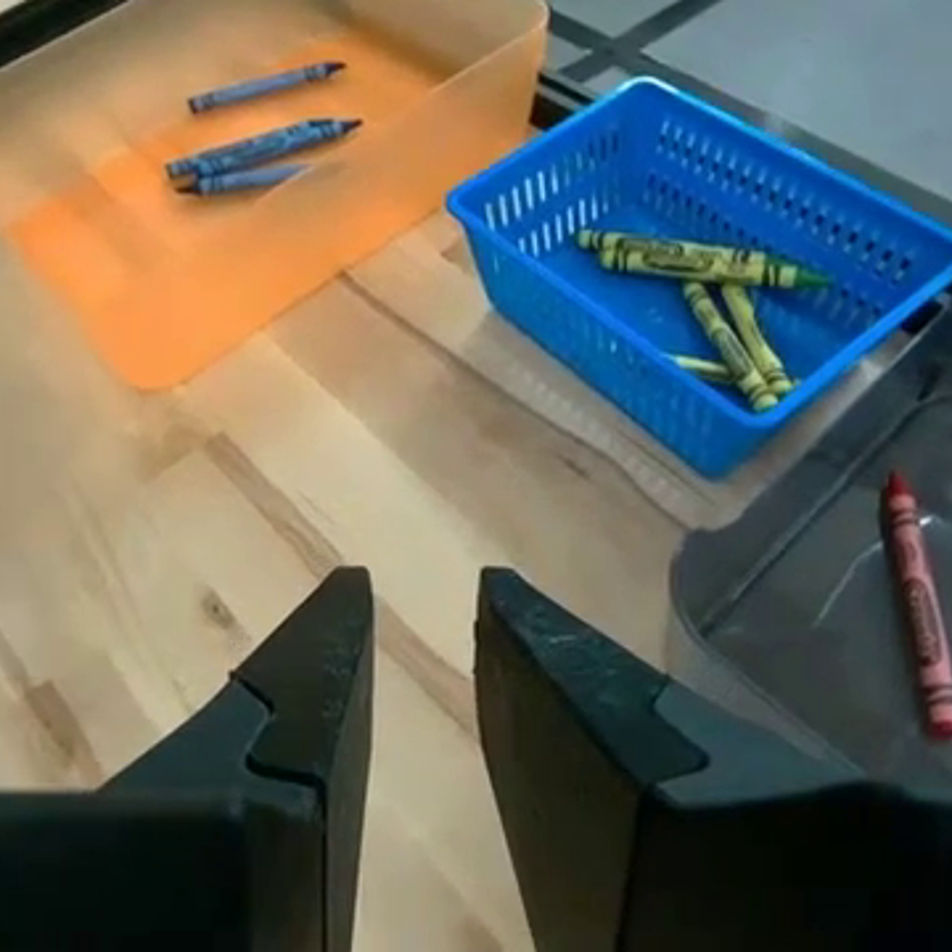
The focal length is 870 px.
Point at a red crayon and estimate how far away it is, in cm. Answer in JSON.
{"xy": [948, 717], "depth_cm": 25.0}
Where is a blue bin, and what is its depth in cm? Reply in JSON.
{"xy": [654, 167], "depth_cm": 37.5}
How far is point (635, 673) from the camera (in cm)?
7.7
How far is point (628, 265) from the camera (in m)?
0.365
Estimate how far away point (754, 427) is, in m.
0.260
